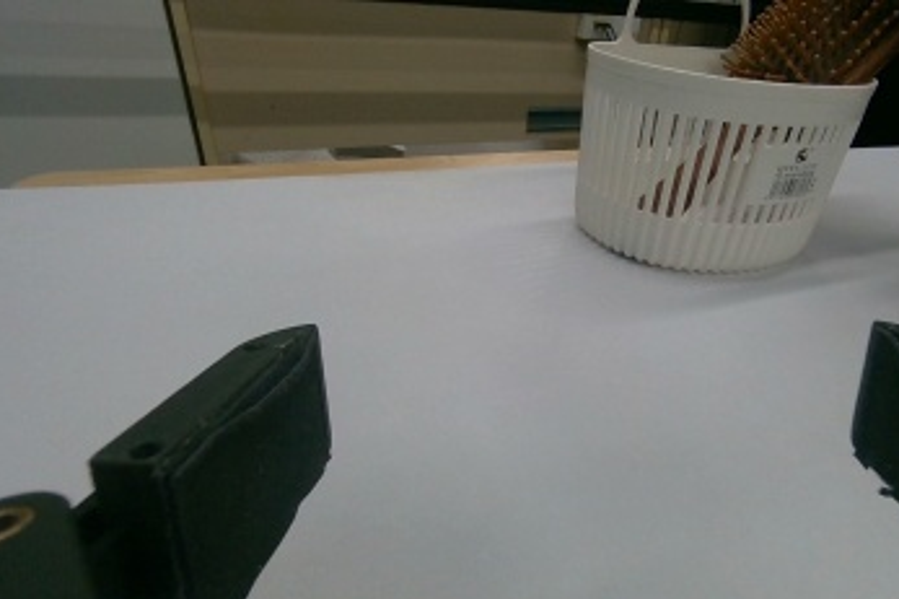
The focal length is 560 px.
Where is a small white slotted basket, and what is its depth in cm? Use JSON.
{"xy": [713, 156], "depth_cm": 26.7}
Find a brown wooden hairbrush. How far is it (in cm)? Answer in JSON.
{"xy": [817, 42], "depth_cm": 30.9}
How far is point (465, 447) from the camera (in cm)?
18.7
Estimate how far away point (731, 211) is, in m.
0.282
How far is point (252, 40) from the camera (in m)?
1.176
